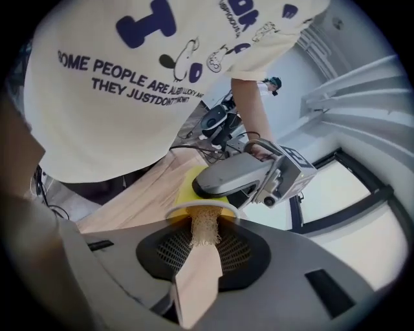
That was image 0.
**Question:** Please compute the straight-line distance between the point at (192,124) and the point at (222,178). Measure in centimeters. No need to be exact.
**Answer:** about 179 cm

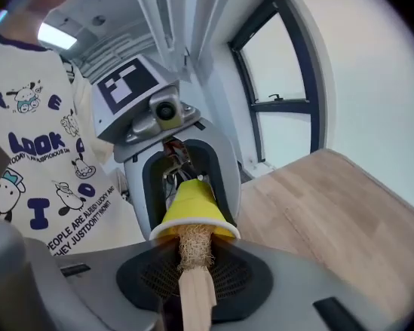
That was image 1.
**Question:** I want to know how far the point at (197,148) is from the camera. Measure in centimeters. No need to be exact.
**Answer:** about 12 cm

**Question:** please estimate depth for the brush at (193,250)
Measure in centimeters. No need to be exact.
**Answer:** about 6 cm

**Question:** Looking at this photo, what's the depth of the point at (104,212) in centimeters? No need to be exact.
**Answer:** about 12 cm

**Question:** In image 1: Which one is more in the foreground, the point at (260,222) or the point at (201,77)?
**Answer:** the point at (260,222)

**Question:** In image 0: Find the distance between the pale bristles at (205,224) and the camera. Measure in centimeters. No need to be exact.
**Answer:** about 9 cm

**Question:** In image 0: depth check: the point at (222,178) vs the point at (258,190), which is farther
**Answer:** the point at (258,190)

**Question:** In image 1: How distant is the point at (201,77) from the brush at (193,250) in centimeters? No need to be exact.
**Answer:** about 221 cm

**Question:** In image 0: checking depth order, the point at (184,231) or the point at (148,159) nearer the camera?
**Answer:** the point at (184,231)

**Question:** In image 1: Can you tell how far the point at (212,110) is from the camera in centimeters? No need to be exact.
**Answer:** about 188 cm

